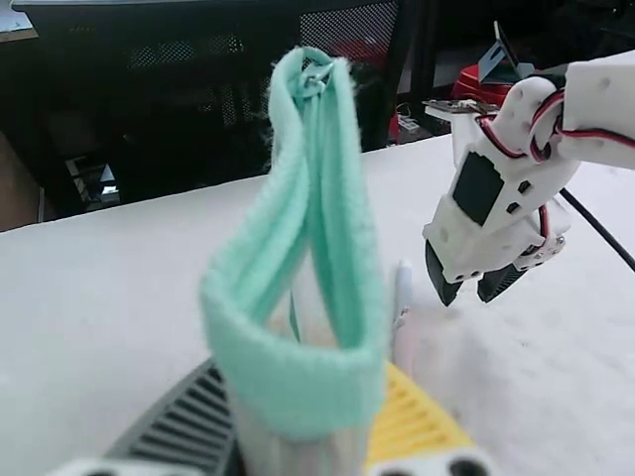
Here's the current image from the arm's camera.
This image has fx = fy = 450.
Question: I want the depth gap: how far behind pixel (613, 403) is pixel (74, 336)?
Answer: 6.6 cm.

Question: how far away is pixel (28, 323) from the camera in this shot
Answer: 36.4 cm.

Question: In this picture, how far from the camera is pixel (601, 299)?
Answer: 35.4 cm.

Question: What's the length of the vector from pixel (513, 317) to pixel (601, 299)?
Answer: 7.5 cm.

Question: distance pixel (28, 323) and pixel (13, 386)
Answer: 6.0 cm.

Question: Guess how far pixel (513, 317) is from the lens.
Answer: 34.5 cm.

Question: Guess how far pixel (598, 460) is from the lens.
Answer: 25.8 cm.

